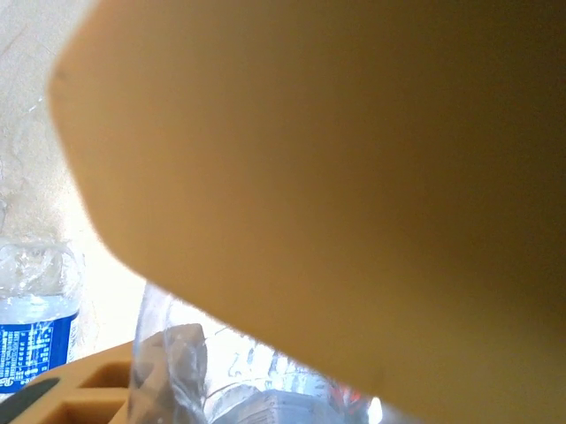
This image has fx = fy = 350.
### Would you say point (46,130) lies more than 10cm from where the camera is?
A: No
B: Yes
B

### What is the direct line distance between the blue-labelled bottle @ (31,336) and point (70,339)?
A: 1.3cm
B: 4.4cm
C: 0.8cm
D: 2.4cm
D

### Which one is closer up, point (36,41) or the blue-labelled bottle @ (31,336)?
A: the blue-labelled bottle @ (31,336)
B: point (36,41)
A

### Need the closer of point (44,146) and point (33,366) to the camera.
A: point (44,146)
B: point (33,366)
B

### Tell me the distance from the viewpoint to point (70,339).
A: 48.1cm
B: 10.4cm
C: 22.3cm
C

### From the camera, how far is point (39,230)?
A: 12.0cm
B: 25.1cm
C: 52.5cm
B

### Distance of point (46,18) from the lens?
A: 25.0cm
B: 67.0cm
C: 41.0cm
A

